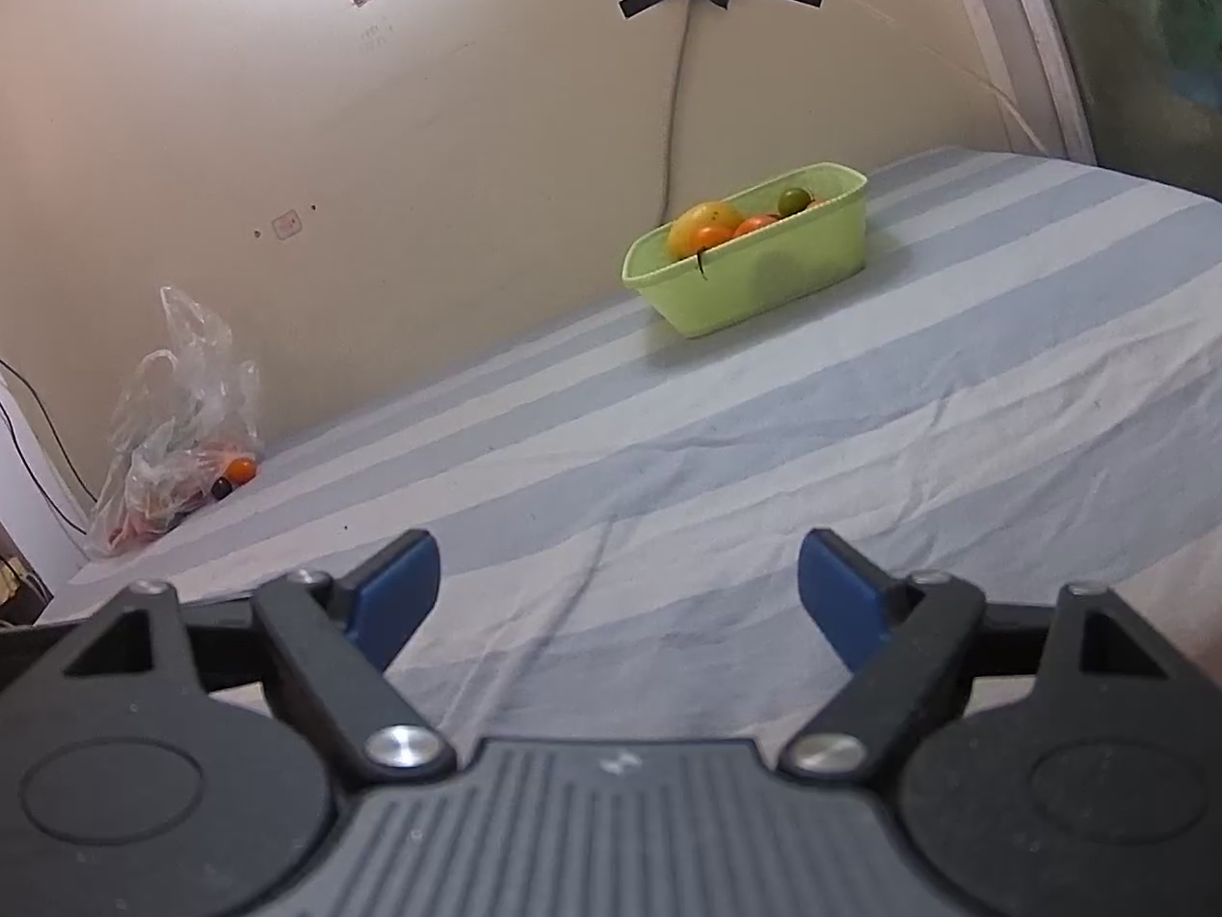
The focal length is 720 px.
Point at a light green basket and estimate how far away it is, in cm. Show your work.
Location: (766, 287)
Edge pixels: (642, 295), (865, 205)
Span in pixels = √((865 - 642)² + (295 - 205)²) = 240 px
Physical span ≈ 15.9 cm
Distance = focal length × physical span / span in pixels = 720 × 15.9 / 240 = 47.7 cm
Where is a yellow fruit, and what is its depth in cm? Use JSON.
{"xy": [698, 222], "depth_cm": 53.5}
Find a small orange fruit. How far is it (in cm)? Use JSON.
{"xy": [241, 467], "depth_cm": 72.4}
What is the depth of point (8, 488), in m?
0.760
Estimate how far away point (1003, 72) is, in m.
0.634
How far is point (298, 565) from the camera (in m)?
0.442
